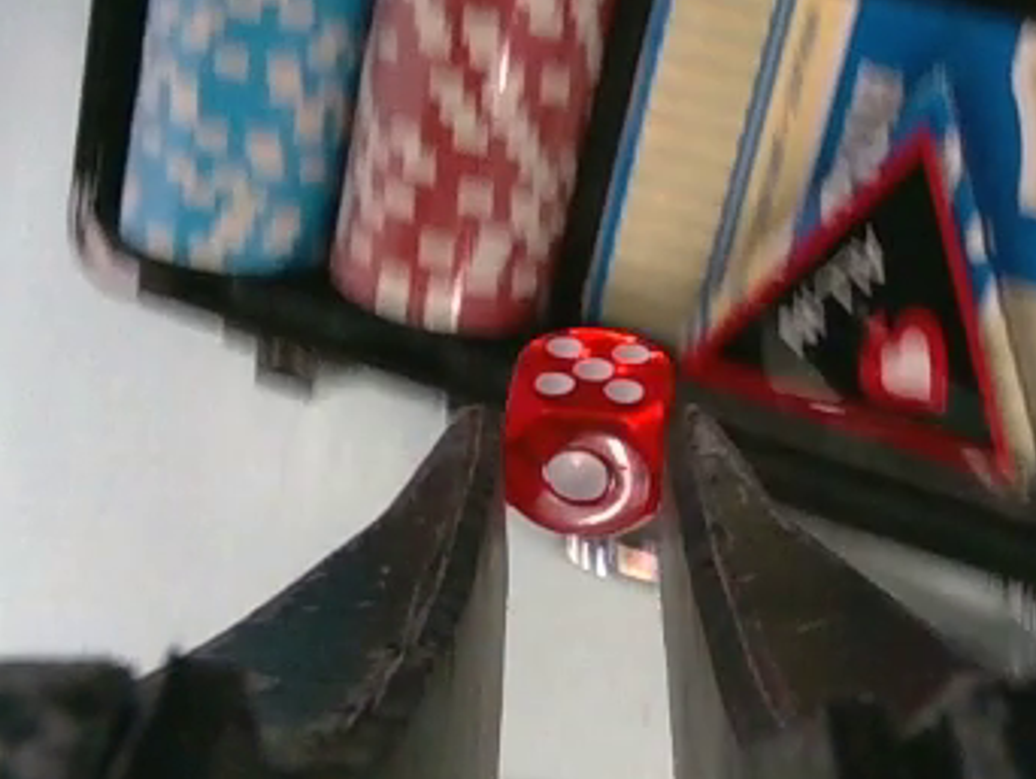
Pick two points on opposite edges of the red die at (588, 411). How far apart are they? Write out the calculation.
Physical size ≈ 2.4 cm
Endpoints: (572, 536), (599, 328)
Size in the image = √((599 - 572)² + (536 - 328)²) = 210 px
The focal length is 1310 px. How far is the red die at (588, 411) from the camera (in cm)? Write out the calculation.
Distance = focal length × physical size / size in the image = 1310 × 2.4 / 210 = 15.0 cm
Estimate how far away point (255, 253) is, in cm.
23.0
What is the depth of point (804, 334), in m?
0.21
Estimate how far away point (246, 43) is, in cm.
21.9
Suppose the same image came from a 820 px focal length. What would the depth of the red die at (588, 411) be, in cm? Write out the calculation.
Distance = focal length × physical size / size in the image = 820 × 2.4 / 210 = 9.4 cm
